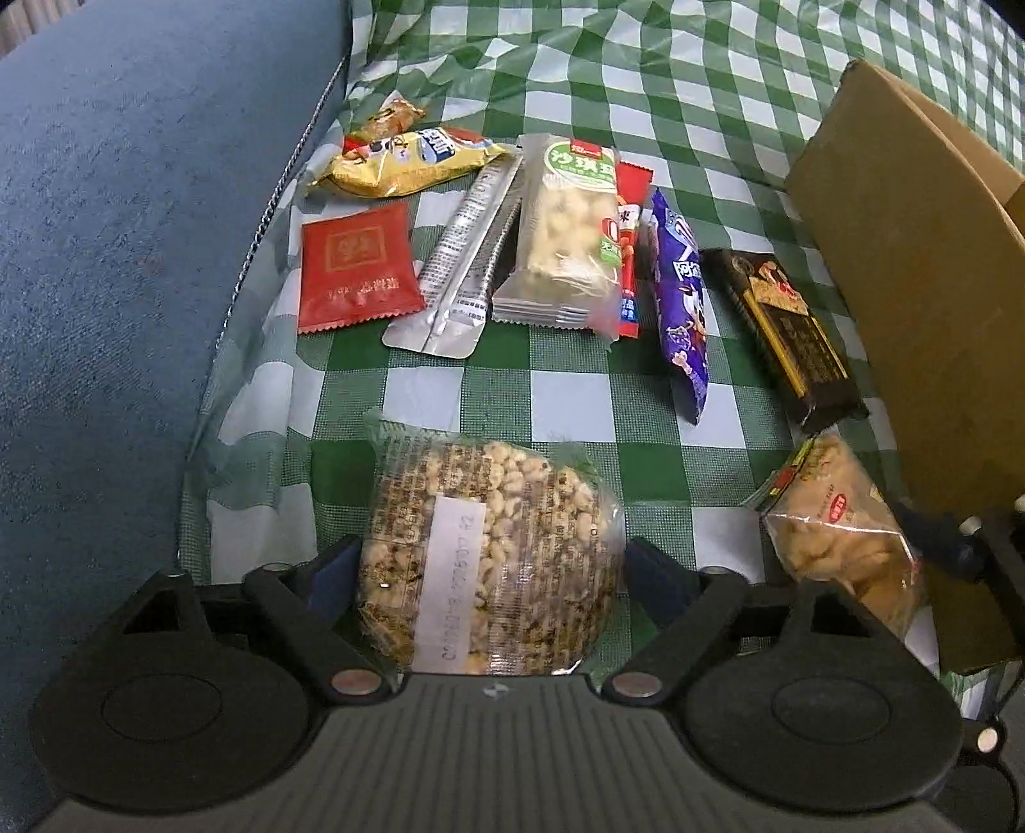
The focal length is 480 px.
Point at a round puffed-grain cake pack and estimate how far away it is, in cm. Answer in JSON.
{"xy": [487, 552], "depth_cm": 12.4}
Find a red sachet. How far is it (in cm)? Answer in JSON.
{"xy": [356, 270], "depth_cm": 20.0}
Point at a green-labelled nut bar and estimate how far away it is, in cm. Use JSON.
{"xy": [567, 231], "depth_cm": 18.2}
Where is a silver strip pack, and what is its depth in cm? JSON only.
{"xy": [468, 250], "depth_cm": 21.2}
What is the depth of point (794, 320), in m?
0.201
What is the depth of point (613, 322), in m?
0.185
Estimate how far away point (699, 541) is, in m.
0.169
